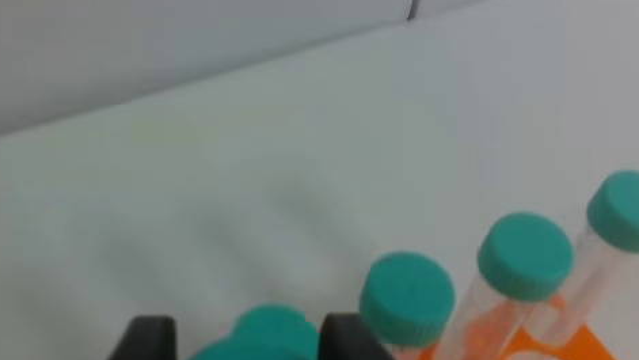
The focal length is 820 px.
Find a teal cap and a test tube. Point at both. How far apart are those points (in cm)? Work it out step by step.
Teal cap: pixel (406, 298), depth ≈ 18.8 cm
Test tube: pixel (524, 254), depth ≈ 20.1 cm
Gap across the image ≈ 3.2 cm
Depth gap = 20.1 − 18.8 = 1.3 cm
Distance = √(gap across the image² + depth gap²) = √(3.2² + 1.3²) = 3.5 cm
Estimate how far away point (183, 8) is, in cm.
40.0
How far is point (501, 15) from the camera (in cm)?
50.3
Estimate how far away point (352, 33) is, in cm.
47.6
